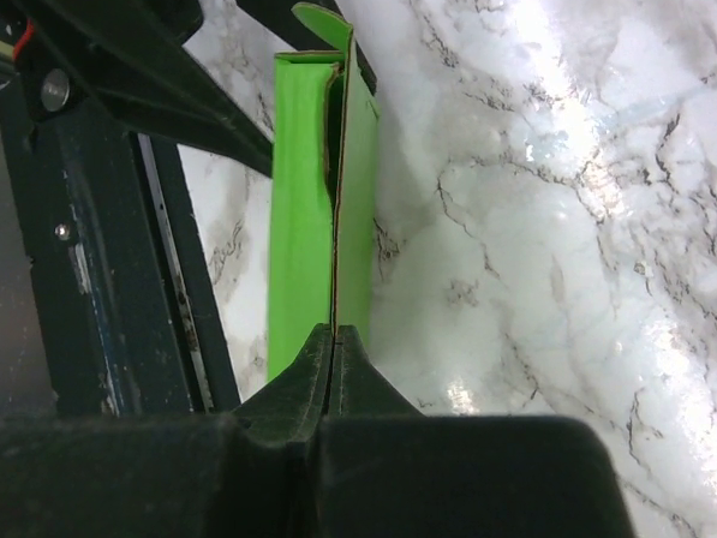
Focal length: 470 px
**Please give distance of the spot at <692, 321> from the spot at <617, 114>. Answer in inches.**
3.5 inches

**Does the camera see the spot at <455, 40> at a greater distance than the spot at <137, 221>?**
no

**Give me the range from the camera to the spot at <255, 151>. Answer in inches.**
6.9 inches

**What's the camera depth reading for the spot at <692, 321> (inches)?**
7.2 inches

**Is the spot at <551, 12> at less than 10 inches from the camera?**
yes

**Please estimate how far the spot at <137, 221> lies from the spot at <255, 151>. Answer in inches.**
6.8 inches

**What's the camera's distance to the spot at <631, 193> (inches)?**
7.6 inches

